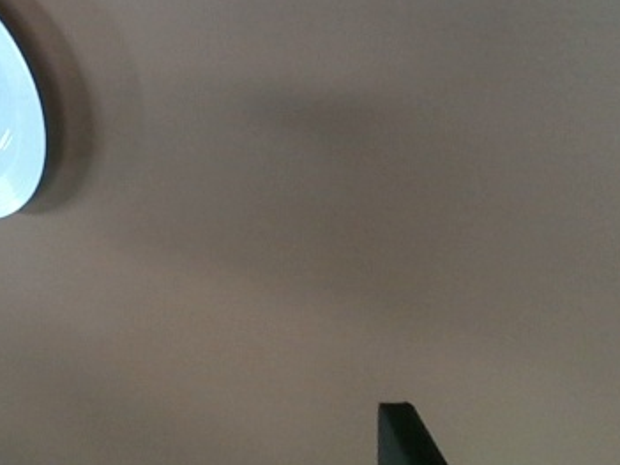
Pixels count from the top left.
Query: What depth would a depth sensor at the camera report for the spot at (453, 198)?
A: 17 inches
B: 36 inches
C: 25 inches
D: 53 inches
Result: A
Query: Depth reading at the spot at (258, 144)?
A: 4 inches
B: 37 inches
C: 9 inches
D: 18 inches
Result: D
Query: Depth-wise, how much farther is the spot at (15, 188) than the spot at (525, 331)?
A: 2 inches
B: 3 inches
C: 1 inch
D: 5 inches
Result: B
